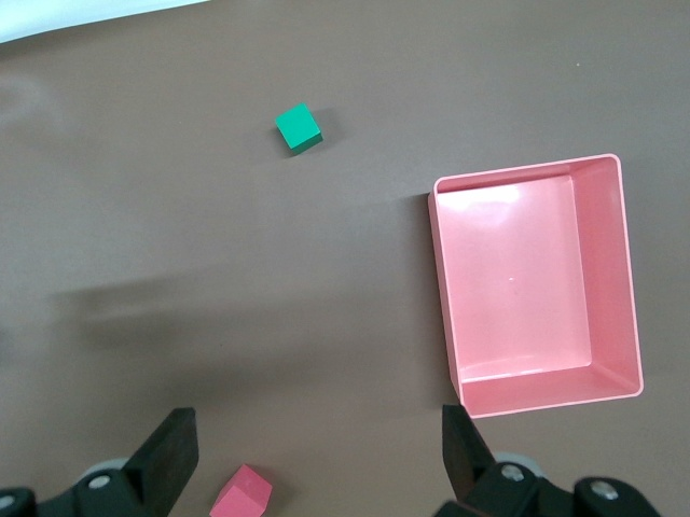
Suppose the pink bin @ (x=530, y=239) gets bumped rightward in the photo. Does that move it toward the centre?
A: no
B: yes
A
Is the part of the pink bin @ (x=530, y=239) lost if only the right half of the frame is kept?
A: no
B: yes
A
